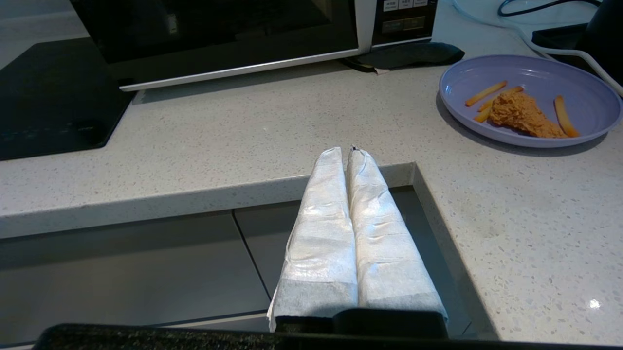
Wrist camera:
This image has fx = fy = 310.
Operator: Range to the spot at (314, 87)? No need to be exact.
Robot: 0.48 metres
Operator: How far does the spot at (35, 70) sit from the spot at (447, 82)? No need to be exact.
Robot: 0.75 metres
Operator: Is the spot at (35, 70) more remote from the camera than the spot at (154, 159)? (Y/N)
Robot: Y
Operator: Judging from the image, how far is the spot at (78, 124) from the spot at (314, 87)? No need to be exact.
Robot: 0.35 metres
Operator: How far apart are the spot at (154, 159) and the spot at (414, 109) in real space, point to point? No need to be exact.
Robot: 0.34 metres
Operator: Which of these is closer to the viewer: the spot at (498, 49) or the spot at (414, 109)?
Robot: the spot at (414, 109)
